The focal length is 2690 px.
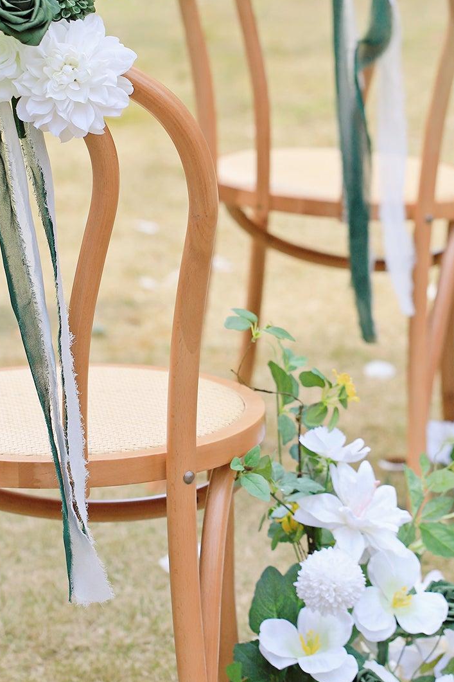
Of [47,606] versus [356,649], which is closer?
[356,649]

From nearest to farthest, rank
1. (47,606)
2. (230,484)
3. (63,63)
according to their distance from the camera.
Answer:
1. (63,63)
2. (230,484)
3. (47,606)

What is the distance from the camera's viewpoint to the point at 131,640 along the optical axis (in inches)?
165

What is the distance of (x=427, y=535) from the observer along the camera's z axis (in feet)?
11.0

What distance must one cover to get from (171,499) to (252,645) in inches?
19.4

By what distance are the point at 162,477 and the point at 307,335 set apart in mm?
4399

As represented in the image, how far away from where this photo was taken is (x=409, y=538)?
133 inches

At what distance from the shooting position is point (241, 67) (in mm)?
12970

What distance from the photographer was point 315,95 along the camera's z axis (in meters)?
12.4

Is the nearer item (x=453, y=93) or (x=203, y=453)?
(x=203, y=453)

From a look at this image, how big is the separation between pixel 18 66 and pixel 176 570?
65 centimetres

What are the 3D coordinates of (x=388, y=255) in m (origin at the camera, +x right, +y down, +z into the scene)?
(0.29, -0.15, 4.82)

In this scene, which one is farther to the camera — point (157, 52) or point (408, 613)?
point (157, 52)

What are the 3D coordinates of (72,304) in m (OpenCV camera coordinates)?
(-0.16, -0.04, 2.79)

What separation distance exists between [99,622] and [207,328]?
3.09 metres

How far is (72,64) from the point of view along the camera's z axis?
2.50 m

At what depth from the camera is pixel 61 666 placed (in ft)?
13.2

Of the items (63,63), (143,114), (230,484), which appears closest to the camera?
(63,63)

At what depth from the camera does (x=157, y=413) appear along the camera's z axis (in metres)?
3.15

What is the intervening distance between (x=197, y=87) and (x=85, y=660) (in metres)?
1.30

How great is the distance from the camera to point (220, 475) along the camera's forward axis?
10.1 ft

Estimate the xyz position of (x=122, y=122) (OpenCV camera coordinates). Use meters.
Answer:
(-0.44, -0.92, 11.37)

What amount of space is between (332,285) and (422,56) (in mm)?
5283
